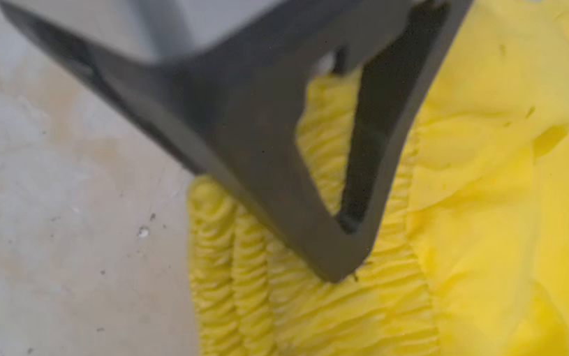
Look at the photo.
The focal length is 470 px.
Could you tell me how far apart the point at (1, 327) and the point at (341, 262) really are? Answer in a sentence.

The point at (1, 327) and the point at (341, 262) sit about 11.2 centimeters from each other.

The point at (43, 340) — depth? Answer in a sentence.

The depth of the point at (43, 340) is 15.0 centimeters.

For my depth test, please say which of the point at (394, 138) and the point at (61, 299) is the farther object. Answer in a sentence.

Seen from the camera, of the point at (394, 138) and the point at (61, 299) the further one is the point at (61, 299).

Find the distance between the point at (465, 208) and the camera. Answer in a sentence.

The camera sees the point at (465, 208) at a depth of 17.0 centimeters.

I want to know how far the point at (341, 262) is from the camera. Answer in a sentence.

The point at (341, 262) lies at roughly 10.8 centimeters from the camera.

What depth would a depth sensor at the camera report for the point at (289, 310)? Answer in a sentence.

The camera is separated from the point at (289, 310) by 11.4 centimeters.

